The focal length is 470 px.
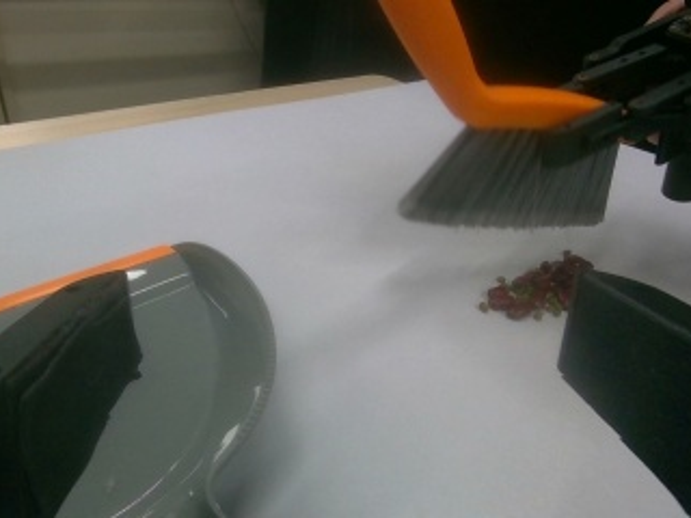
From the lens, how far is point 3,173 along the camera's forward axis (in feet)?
0.98

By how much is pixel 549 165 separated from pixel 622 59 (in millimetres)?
80

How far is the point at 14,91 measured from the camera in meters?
1.21

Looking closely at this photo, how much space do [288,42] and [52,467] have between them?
1654mm

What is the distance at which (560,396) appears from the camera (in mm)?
230

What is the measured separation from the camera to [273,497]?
16.4cm

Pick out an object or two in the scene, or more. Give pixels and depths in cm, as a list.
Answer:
- dustpan (175, 357): 20.3 cm

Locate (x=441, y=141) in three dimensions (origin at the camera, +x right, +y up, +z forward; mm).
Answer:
(97, 121, 492)

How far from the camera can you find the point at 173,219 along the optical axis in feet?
0.96

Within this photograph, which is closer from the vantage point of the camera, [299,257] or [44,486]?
[44,486]

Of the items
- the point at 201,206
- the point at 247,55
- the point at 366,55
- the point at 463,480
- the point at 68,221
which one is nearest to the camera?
the point at 463,480

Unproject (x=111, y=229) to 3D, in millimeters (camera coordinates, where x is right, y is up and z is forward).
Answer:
(-142, 18, 272)

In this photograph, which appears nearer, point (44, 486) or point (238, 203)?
point (44, 486)

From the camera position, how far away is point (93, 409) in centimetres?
7.4

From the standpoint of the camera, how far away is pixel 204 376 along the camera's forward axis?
19.9 cm

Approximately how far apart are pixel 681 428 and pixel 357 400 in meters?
0.15

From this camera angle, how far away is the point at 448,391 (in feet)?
0.72

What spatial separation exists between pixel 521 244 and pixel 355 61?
4.006 feet
